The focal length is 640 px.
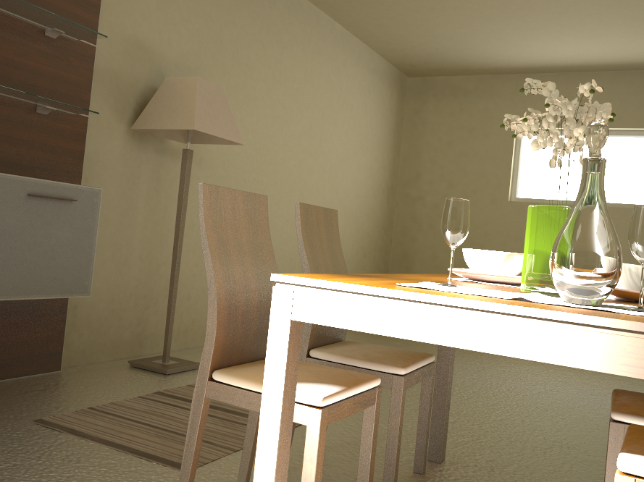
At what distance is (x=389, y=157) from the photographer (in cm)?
759

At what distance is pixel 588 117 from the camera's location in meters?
1.76

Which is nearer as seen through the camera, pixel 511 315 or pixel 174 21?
pixel 511 315

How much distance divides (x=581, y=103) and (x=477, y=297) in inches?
246

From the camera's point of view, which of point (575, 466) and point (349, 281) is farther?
point (575, 466)

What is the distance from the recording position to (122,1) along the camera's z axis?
12.6 feet

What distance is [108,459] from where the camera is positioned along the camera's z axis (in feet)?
7.89

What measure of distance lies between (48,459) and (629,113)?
641 cm

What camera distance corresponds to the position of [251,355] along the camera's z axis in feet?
6.81

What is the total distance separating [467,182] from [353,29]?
2299mm

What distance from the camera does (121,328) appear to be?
161 inches

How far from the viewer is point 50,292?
315 centimetres

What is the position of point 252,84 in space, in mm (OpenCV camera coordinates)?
(-550, -1241, 5072)

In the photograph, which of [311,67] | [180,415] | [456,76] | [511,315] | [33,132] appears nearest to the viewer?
[511,315]

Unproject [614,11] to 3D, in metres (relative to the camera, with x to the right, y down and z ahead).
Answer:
(2.41, -1.89, 5.18)

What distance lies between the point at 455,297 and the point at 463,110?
6.58 m

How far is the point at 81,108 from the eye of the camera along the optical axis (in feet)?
10.8

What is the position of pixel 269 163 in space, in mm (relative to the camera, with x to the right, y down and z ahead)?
(-442, -652, 5377)

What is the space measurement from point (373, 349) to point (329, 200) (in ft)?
13.2

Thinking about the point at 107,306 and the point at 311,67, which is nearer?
the point at 107,306

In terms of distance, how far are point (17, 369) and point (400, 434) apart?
7.26 ft

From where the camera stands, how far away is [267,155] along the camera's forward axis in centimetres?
535

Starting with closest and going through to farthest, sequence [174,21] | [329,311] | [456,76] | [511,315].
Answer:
[511,315], [329,311], [174,21], [456,76]
